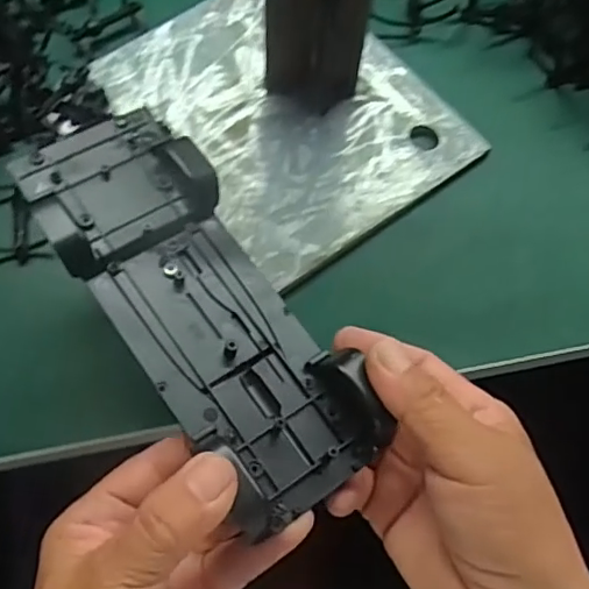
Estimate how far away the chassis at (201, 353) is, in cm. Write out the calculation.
Edges: (89, 127), (332, 494)
Real span ≈ 18.5 cm
Span in the image = √((332 - 89)² + (494 - 127)²) = 440 px
Focal length ≈ 660 px
Depth = focal length × real span / span in the image = 660 × 18.5 / 440 = 27.8 cm
